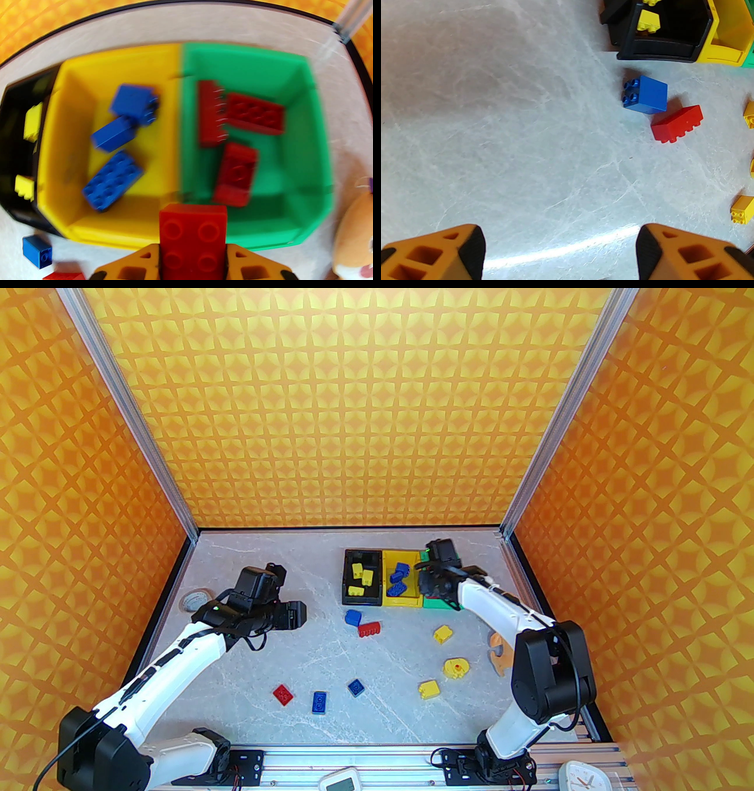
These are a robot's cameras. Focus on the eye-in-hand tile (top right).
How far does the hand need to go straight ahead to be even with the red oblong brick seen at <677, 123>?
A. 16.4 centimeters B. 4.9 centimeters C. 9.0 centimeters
A
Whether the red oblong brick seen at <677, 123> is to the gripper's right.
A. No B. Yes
B
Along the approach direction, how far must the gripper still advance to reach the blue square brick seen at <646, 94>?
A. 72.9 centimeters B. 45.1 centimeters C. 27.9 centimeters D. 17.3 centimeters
D
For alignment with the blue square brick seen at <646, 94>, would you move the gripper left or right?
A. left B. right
B
